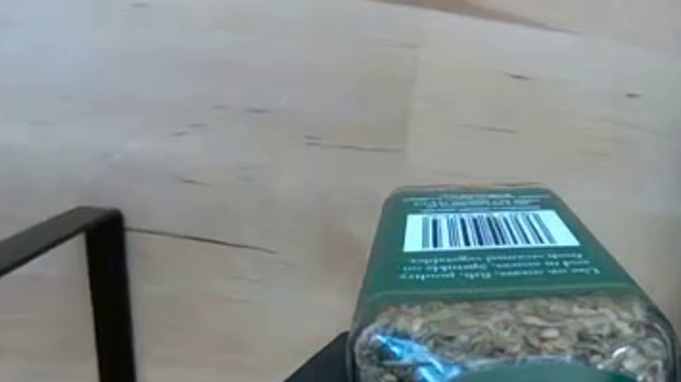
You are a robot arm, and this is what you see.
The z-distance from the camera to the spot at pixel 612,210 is 169 millimeters.
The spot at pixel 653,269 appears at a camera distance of 171 millimeters.
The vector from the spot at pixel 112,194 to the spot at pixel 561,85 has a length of 127 millimeters.
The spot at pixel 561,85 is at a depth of 164 millimeters.
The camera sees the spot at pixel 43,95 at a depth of 182 millimeters.
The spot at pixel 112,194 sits 186 millimeters from the camera.
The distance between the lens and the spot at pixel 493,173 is 171 millimeters.
